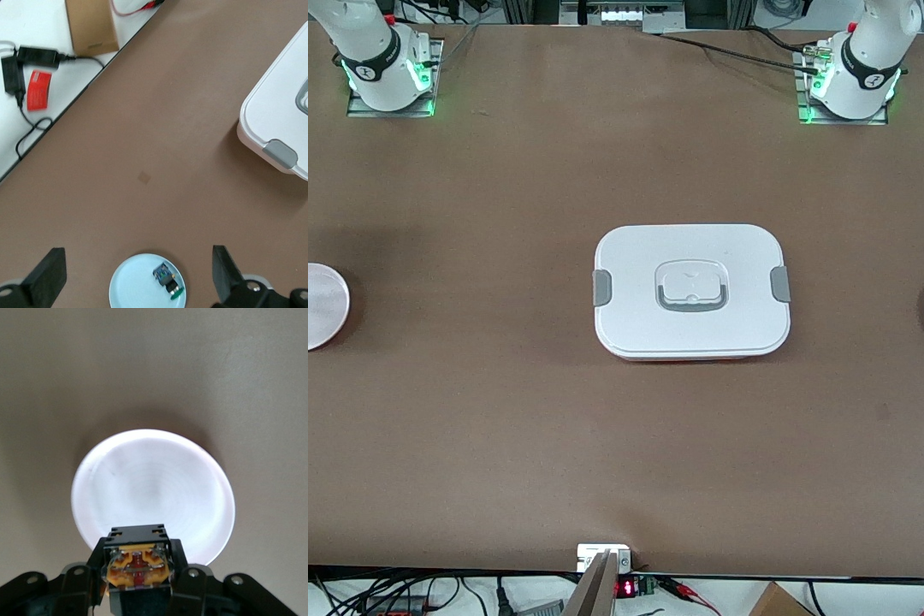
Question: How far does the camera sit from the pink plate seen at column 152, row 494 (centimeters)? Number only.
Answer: 28.5

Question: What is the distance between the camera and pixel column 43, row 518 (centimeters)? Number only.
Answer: 33.0

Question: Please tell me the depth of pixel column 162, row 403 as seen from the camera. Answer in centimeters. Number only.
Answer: 25.9

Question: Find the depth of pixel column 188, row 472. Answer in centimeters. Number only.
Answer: 26.9

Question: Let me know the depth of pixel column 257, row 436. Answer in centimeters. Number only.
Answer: 25.2

